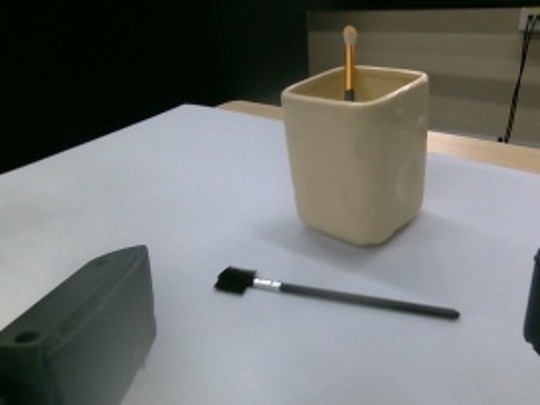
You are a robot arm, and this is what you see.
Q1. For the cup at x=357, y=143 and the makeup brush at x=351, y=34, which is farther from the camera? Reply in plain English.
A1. It's the makeup brush.

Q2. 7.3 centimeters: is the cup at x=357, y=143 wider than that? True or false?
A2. True.

